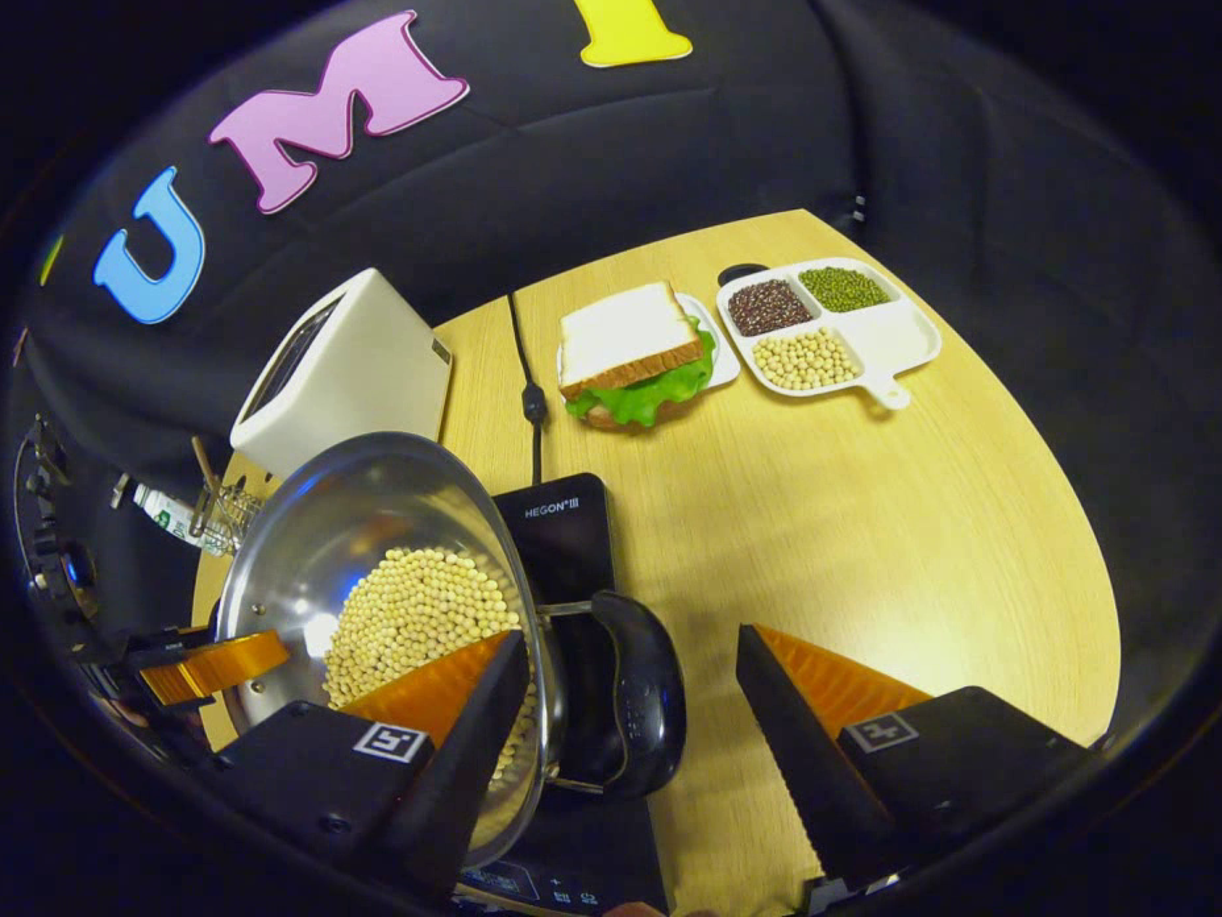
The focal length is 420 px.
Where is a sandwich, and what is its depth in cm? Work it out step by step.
Location: (639, 348)
Opposite edges: (560, 386), (707, 333)
Span in the image = √((707 − 560)² + (386 − 333)²) = 156 px
True span ≈ 11.0 cm
Distance from the camera = focal length × true span ÷ span in the image = 420 × 11.0 ÷ 156 = 29.6 cm
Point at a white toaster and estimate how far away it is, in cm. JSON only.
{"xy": [352, 381], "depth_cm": 27.7}
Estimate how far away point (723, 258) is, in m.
0.413
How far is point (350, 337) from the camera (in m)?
0.283
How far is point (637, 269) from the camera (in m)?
0.452
